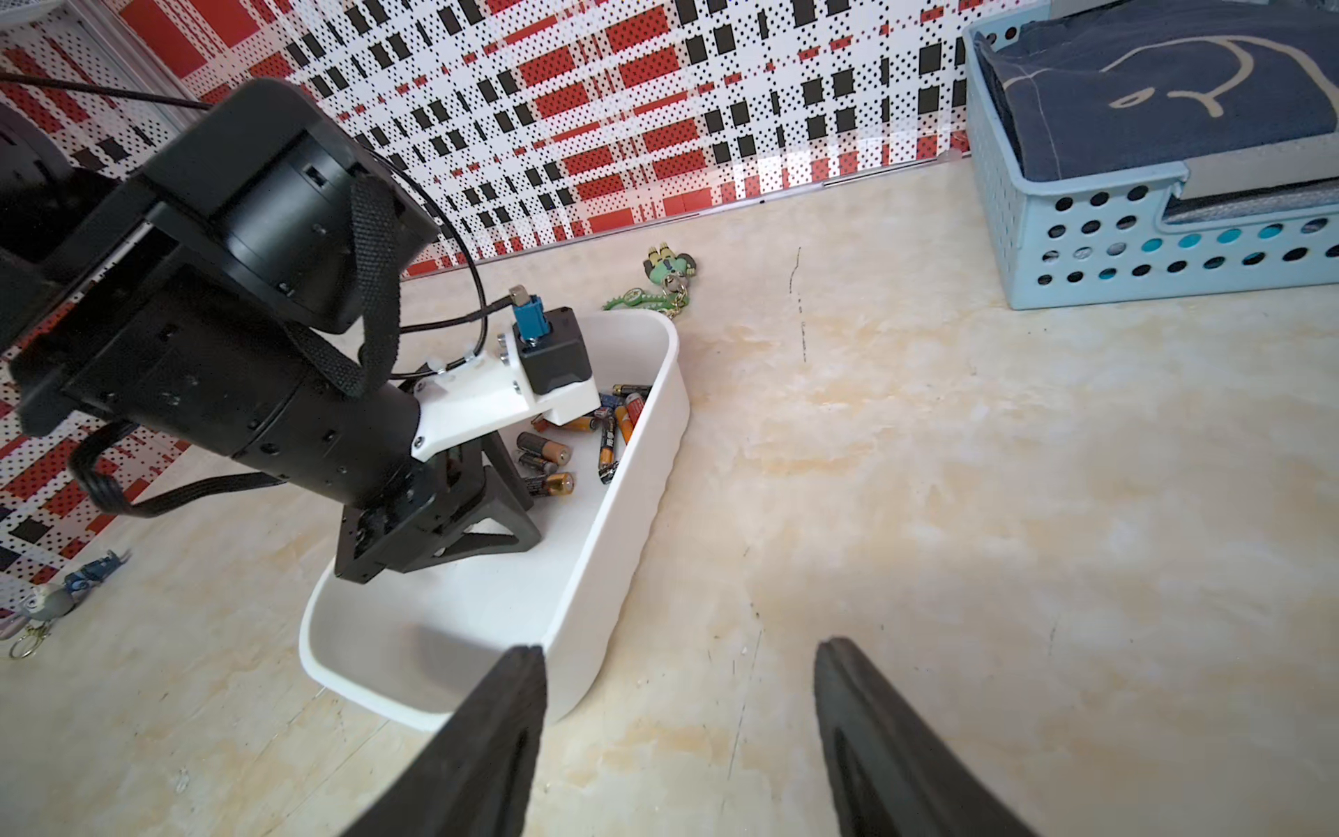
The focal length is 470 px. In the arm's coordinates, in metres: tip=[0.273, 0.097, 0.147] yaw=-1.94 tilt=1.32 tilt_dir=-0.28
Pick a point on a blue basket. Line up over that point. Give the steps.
Blue basket: pixel (1085, 239)
Spot straight below the gripper: (786, 820)
Gap right in the image ~ 0.211 m
Gap up in the image ~ 0.215 m
Image right, in the arm's axes = (cos(yaw), sin(yaw)) = (cos(-1.94), sin(-1.94)) = (-0.361, -0.933)
Image up, in the arm's axes = (-sin(yaw), cos(yaw)) = (0.933, -0.361)
Move = gap right * image right + gap up * image up = 0.211 * (-0.361, -0.933) + 0.215 * (0.933, -0.361) = (0.124, -0.274) m
Goal = tip + move = (0.273, 0.097) + (0.124, -0.274) = (0.397, -0.177) m
Distance to move = sqrt(0.124**2 + (-0.274)**2) = 0.301 m
Already lined up (within 0.02 m)? 0.301 >= 0.02, so no
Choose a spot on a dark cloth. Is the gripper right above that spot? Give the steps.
Dark cloth: pixel (1090, 120)
Spot straight below the gripper: (786, 820)
Gap right in the image ~ 0.233 m
Gap up in the image ~ 0.263 m
Image right, in the arm's axes = (cos(yaw), sin(yaw)) = (cos(-1.94), sin(-1.94)) = (-0.361, -0.933)
Image up, in the arm's axes = (-sin(yaw), cos(yaw)) = (0.933, -0.361)
Move = gap right * image right + gap up * image up = 0.233 * (-0.361, -0.933) + 0.263 * (0.933, -0.361) = (0.161, -0.312) m
Goal = tip + move = (0.273, 0.097) + (0.161, -0.312) = (0.434, -0.215) m
Distance to move = sqrt(0.161**2 + (-0.312)**2) = 0.351 m
Lined up (within 0.02 m)? 0.351 >= 0.02, so no
